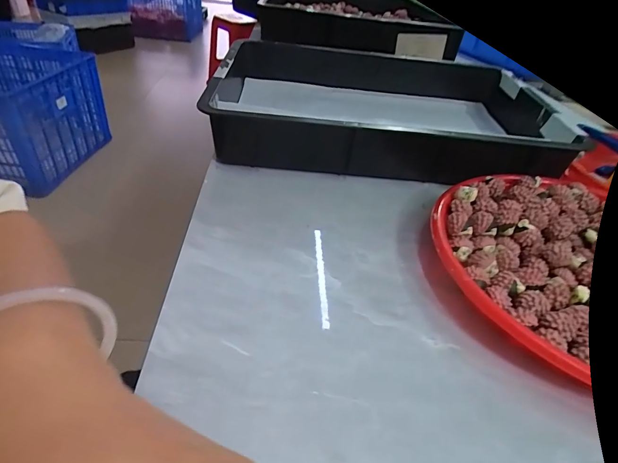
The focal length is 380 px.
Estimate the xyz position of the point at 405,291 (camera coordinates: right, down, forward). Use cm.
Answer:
(7.0, 4.4, 27.6)

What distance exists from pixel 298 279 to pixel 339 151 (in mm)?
157

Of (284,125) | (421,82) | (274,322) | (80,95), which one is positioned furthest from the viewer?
(80,95)

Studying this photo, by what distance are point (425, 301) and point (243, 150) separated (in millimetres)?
228

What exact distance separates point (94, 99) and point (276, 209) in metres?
2.030

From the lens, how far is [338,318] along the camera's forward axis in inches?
9.79

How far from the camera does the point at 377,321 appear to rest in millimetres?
250

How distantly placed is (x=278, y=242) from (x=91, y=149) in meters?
2.038

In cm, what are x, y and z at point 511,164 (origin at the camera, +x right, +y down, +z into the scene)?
(20.3, -6.7, 37.8)

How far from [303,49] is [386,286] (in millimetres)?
395

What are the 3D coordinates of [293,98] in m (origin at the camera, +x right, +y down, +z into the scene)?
(-0.023, -0.197, 0.557)

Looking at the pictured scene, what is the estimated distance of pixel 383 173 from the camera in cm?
39.8

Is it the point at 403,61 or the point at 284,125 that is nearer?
the point at 284,125

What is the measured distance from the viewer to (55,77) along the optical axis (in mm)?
1901

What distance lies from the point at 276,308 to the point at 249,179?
0.173 m

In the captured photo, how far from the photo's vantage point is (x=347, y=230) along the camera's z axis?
321mm

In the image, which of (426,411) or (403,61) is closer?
(426,411)

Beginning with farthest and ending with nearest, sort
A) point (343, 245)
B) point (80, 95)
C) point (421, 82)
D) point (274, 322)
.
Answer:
point (80, 95) → point (421, 82) → point (343, 245) → point (274, 322)

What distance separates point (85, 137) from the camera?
1.947m

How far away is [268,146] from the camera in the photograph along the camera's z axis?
375 millimetres

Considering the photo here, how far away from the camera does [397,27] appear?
0.588m

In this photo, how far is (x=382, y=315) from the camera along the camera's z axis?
0.254m

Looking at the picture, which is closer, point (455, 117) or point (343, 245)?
point (343, 245)
